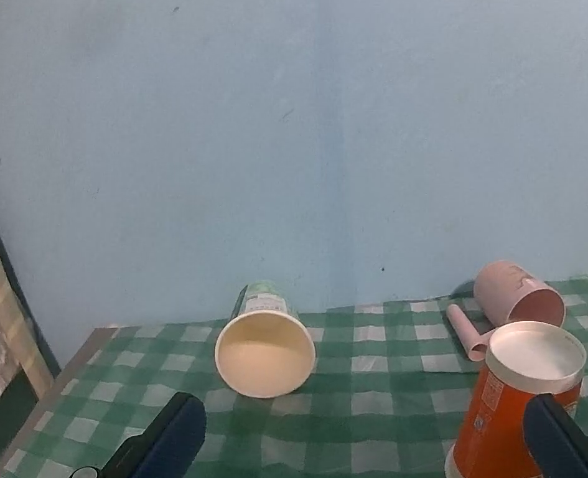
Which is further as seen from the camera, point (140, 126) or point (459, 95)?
point (140, 126)

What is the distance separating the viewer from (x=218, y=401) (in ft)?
1.06

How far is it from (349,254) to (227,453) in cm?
26.5

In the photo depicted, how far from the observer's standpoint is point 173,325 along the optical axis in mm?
475

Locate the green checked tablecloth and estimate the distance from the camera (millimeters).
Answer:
[340,462], 240 millimeters

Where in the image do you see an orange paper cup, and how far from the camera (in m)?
[511,424], 0.159 m

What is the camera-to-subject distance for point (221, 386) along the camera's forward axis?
0.34 metres

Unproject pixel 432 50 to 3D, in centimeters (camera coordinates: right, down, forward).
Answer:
(14.2, -21.4, 36.8)

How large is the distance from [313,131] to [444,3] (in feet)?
0.70

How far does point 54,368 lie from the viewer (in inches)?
20.26

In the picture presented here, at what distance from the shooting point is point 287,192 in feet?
1.40

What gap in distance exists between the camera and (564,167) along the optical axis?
39.3cm

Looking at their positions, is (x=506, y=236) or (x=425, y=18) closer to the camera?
(x=425, y=18)

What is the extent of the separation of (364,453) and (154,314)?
1.120ft

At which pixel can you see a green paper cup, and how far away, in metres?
[266,350], 0.359 metres

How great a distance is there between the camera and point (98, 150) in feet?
1.39

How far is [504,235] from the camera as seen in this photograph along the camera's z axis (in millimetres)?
427

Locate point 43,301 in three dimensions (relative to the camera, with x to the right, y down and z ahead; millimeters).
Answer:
(-391, 80, 491)

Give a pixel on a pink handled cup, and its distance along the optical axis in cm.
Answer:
(521, 297), 30.5 cm

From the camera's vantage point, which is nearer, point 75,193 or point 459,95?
point 459,95

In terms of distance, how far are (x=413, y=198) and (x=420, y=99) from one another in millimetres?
115
